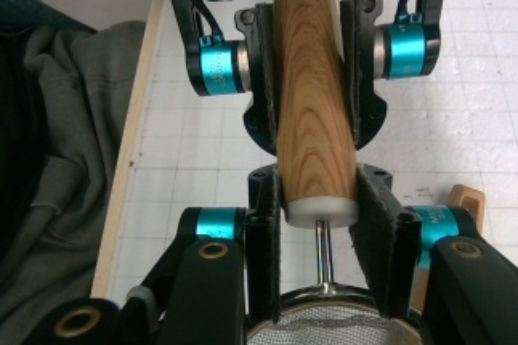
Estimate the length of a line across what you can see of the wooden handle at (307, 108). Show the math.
Physical span ≈ 1.7 cm
Endpoints: (279, 109), (345, 107)
Apparent span = √((345 - 279)² + (109 - 107)²) = 66 px
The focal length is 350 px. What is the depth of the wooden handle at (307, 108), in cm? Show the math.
Distance = focal length × physical span / apparent span = 350 × 1.7 / 66 = 9.0 cm
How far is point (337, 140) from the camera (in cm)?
8.5
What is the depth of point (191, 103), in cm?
21.0
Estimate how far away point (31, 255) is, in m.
0.268
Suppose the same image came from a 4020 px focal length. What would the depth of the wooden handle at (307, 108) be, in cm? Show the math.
Distance = focal length × physical span / apparent span = 4020 × 1.7 / 66 = 103.5 cm
